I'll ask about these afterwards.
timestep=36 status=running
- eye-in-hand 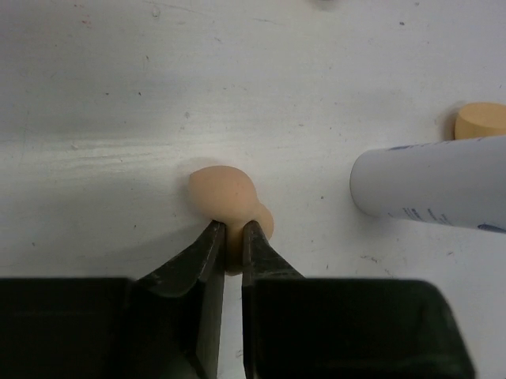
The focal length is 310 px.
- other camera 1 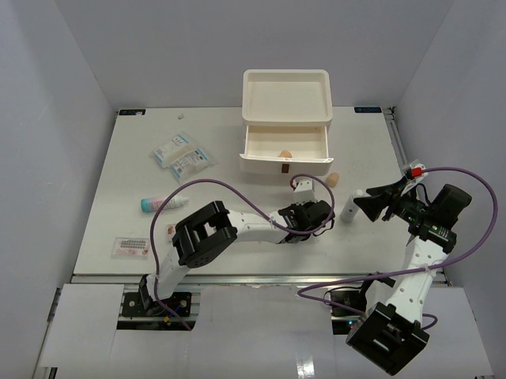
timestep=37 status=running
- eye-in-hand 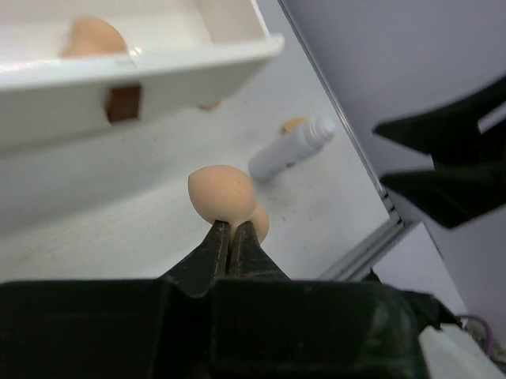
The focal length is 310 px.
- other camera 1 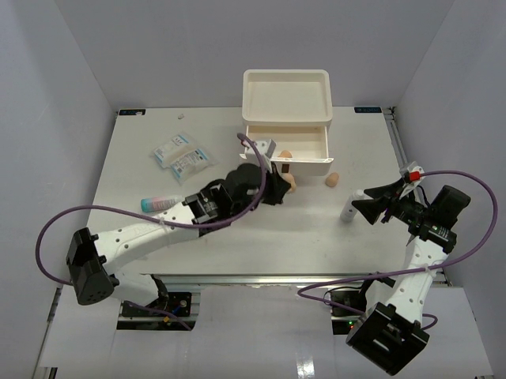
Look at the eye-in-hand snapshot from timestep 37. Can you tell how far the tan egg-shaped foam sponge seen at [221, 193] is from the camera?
About 5.4 inches.
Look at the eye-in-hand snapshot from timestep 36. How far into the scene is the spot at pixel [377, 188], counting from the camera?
It's 7.1 inches away.
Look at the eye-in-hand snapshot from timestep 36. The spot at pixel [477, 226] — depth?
Its depth is about 5.5 inches.
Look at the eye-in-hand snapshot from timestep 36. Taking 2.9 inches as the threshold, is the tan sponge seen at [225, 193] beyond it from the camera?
Yes.
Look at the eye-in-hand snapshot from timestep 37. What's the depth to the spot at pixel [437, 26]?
Its depth is about 19.1 inches.
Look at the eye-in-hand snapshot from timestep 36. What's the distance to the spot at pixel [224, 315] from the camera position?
Roughly 4.4 inches.
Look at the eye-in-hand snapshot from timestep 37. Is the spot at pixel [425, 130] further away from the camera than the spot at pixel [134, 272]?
No.
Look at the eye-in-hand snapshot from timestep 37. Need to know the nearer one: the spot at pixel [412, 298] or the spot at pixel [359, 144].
That would be the spot at pixel [412, 298].
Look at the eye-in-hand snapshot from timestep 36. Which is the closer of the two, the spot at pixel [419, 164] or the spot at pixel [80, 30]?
The spot at pixel [80, 30] is nearer.
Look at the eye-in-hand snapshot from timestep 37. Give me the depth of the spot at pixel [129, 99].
Somewhere near 7.9 inches.
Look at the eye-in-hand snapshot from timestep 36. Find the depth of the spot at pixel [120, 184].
Roughly 5.6 inches.
